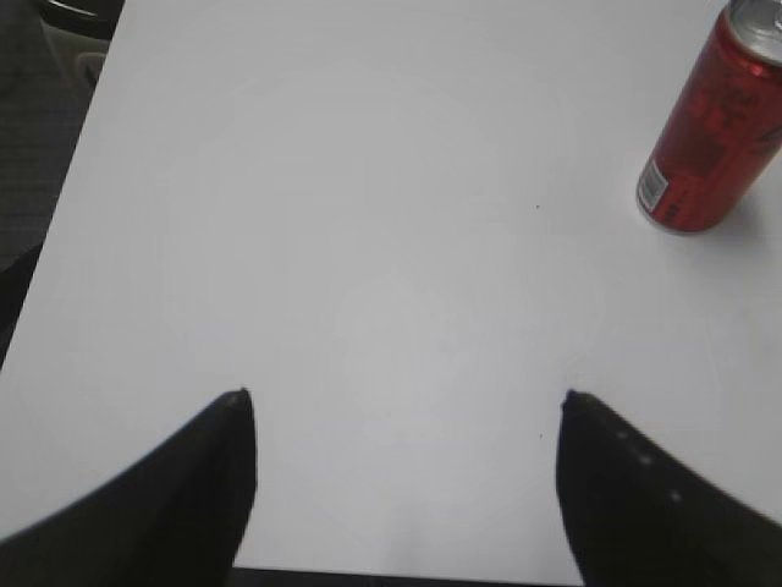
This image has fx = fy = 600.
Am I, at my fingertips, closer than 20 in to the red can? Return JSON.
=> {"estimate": true}
